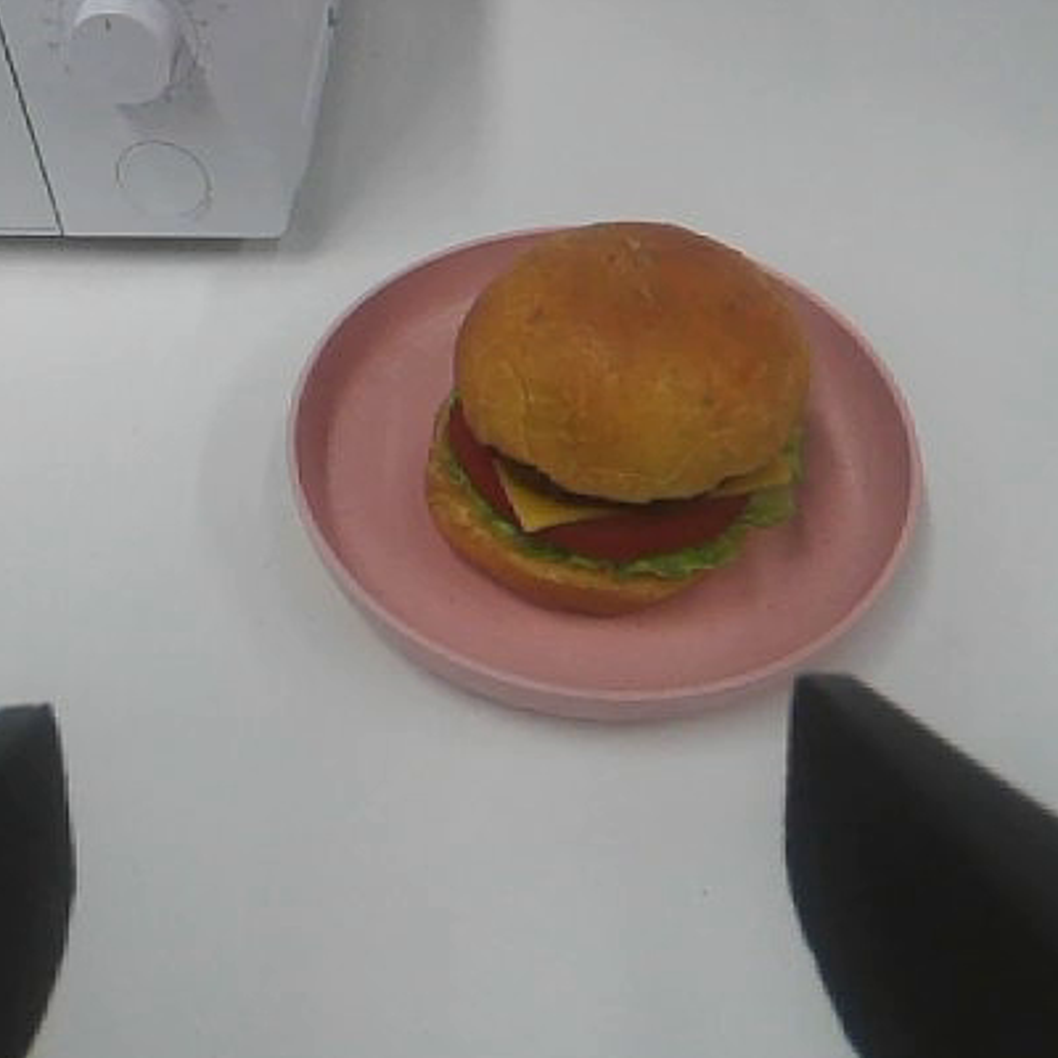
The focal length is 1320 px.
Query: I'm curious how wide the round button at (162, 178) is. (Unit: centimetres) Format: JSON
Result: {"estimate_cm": 3.5}
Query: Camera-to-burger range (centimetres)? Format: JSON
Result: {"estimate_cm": 36.9}
